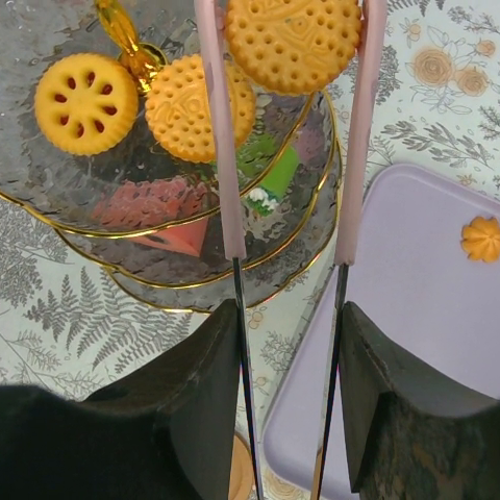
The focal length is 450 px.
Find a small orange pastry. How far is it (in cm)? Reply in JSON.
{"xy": [482, 244], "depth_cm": 41.1}
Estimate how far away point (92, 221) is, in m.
0.182
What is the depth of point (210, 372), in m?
0.090
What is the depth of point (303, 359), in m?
0.409
